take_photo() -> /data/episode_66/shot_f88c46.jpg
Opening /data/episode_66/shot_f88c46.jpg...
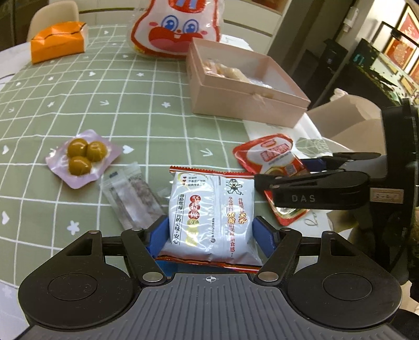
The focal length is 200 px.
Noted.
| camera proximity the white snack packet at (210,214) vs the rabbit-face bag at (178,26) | The white snack packet |
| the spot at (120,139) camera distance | 22.5 centimeters |
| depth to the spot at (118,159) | 20.7 centimeters |
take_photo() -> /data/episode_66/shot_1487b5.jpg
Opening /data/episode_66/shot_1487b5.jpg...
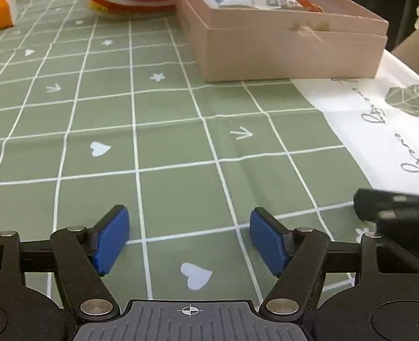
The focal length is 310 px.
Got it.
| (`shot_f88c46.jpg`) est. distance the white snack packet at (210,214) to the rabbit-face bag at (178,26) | 38.4 centimeters |
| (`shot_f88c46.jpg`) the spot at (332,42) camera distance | 152.1 centimeters |
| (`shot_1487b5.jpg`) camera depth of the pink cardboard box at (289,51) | 26.7 centimeters |
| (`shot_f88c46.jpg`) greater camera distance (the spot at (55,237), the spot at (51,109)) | The spot at (51,109) |
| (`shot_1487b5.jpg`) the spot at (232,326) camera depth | 5.9 centimeters |
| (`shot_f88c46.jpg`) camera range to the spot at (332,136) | 60.6 centimeters |
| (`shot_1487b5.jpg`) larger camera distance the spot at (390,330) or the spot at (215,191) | The spot at (215,191) |
